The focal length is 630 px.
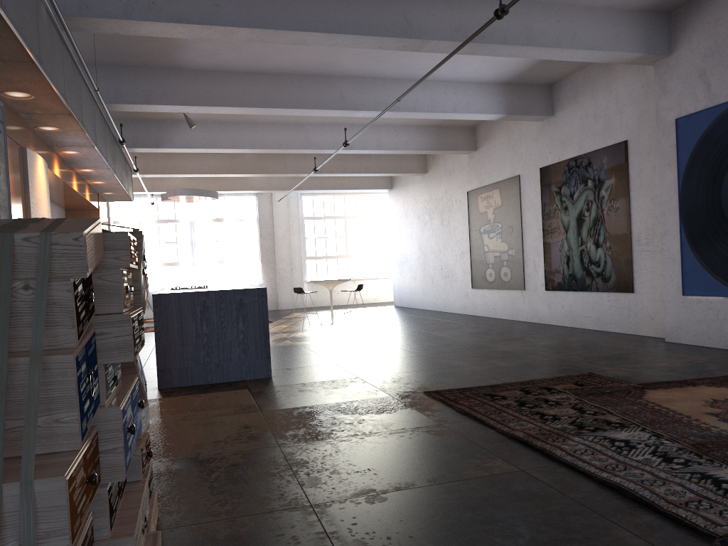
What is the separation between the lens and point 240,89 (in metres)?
8.84

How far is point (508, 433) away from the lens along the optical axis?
3919mm

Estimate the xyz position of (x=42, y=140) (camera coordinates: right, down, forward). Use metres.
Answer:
(-3.84, -1.61, 6.94)

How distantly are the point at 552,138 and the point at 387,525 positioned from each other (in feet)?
29.3

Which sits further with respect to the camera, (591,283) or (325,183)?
(325,183)

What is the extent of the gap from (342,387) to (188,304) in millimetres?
1861

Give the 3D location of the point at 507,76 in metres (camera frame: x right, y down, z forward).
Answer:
(1.80, -3.25, 9.72)

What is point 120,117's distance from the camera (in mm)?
10927

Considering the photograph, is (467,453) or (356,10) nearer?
(467,453)

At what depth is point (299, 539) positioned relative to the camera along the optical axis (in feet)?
8.36

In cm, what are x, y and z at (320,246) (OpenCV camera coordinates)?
(-234, -135, 2105)

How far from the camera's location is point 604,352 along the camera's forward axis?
7.20m

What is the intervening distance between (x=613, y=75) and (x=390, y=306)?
10.9m

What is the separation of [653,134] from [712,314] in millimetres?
2539

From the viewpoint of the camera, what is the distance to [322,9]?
6.26m

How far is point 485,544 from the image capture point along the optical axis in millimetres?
2419

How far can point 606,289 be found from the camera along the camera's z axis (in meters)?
9.30

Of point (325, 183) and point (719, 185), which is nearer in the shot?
point (719, 185)

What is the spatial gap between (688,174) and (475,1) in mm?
3165

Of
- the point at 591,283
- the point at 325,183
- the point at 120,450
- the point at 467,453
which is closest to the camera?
the point at 120,450

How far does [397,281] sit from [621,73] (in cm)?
1070

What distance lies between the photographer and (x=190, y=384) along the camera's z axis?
21.2ft

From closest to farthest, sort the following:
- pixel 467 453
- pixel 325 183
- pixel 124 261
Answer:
pixel 124 261
pixel 467 453
pixel 325 183
